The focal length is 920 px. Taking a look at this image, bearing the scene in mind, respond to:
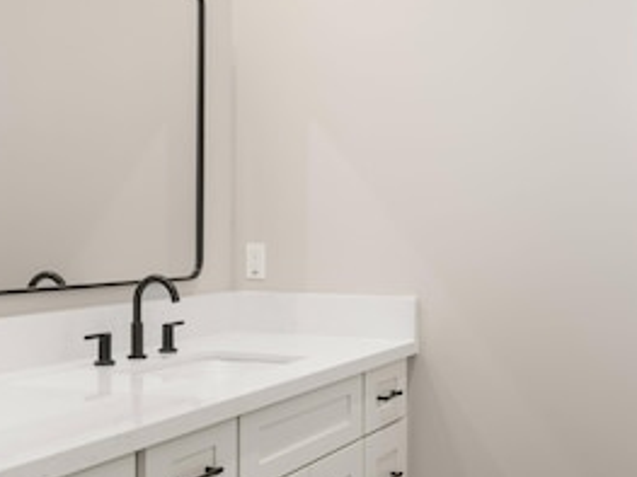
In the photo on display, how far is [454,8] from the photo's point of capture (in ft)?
8.16

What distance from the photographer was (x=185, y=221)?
8.56 feet

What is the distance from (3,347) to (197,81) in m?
0.97

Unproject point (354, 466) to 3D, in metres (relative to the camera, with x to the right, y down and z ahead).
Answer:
(0.09, 0.56, 2.25)

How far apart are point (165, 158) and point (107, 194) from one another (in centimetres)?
24

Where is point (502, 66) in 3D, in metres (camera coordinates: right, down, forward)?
(0.50, -0.46, 2.43)

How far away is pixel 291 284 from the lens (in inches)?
107

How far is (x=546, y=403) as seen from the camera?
238 centimetres

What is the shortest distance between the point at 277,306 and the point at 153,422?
1.22 metres

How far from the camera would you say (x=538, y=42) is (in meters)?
2.38

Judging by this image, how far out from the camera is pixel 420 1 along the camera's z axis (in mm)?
2530

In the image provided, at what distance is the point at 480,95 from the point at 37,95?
1.12m

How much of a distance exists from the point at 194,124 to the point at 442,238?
78 cm

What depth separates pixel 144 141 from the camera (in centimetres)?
248

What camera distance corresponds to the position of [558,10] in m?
2.36

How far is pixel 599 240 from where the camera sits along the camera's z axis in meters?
2.31

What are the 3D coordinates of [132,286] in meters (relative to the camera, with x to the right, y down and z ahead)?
(-0.48, 0.13, 2.46)

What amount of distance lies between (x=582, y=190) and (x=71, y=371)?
1.32m
